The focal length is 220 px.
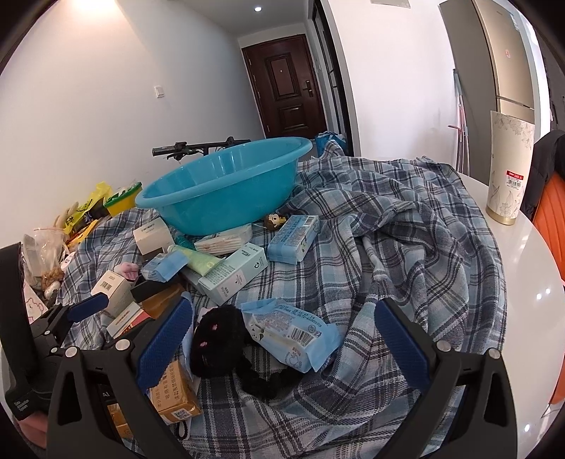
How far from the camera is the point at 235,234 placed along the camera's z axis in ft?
0.952

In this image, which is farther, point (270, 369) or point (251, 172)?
point (251, 172)

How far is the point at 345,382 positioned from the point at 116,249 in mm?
523

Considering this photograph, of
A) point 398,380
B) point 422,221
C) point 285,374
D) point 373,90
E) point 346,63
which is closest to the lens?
point 398,380

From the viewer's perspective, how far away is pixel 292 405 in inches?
4.81

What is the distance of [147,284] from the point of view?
22.1cm

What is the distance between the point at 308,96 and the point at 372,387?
13.994 feet

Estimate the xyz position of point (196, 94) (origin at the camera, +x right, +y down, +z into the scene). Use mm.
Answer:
(-766, -1279, 1550)

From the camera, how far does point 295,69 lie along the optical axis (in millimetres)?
3097

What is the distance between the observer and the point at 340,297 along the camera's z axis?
0.187 meters

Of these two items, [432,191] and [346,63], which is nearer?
[432,191]

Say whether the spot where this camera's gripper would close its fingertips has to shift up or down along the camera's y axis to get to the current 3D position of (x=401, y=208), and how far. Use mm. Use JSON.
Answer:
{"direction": "up", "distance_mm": 70}

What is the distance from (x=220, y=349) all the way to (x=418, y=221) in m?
0.239

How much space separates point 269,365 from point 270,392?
26 mm

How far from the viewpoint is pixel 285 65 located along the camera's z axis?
3.068 meters

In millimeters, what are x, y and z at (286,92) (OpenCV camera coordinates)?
(103, -2659, 3393)

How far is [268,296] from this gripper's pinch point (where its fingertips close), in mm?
99

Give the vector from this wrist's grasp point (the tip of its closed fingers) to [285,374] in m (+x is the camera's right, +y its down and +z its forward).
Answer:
(0.002, 0.067, 0.009)

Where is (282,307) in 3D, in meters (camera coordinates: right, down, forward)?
(0.001, 0.056, 0.167)

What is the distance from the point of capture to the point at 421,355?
0.188ft

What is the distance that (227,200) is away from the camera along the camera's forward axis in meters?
0.280

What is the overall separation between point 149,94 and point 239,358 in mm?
1539

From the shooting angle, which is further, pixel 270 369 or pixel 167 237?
pixel 167 237

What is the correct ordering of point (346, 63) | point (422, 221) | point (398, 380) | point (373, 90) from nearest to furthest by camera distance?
1. point (398, 380)
2. point (422, 221)
3. point (346, 63)
4. point (373, 90)

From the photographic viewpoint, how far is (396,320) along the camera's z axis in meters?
0.080

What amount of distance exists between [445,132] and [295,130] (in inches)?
120.69

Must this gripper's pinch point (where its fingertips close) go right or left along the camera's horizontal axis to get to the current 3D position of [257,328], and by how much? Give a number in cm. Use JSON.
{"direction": "left", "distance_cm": 2.0}
